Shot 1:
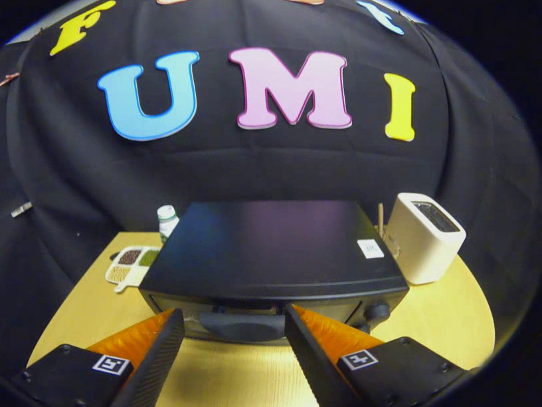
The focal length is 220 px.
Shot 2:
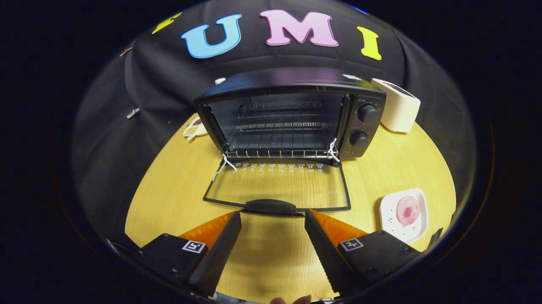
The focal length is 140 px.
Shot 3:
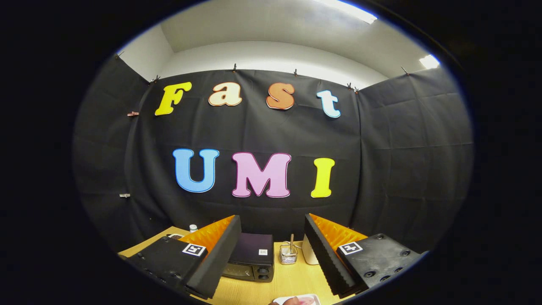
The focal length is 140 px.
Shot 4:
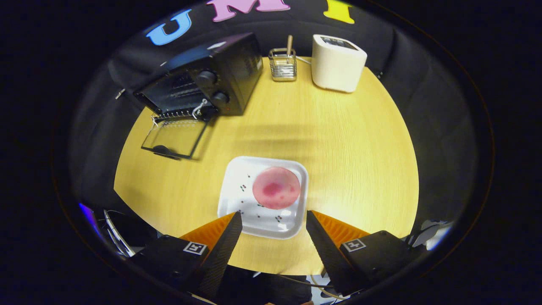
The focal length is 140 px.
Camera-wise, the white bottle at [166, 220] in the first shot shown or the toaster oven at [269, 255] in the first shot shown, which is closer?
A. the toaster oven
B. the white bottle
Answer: A.
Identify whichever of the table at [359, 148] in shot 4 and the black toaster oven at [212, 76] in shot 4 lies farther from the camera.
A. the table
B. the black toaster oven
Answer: A.
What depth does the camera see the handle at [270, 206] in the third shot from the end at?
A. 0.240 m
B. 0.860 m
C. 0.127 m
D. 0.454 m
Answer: A.
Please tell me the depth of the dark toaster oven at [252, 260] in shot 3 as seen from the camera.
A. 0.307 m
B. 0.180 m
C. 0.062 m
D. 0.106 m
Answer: A.
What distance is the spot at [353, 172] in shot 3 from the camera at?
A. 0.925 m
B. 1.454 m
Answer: A.
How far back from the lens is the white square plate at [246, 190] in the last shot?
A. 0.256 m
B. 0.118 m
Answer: A.
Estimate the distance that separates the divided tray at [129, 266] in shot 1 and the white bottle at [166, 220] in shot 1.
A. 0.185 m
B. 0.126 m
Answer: A.
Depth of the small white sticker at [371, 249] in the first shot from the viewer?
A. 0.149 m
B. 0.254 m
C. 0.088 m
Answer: B.
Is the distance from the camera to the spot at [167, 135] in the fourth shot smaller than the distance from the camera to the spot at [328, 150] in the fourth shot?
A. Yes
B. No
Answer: B.
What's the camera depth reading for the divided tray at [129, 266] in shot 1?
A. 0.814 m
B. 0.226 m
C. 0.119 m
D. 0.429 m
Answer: D.
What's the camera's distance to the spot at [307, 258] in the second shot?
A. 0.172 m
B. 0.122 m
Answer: A.
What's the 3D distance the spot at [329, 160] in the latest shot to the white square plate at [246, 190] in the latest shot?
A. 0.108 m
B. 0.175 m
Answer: B.
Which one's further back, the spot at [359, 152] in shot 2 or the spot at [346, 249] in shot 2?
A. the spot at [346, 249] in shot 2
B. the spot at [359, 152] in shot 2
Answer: B.
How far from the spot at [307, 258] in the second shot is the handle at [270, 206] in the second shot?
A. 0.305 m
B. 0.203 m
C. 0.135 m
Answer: C.
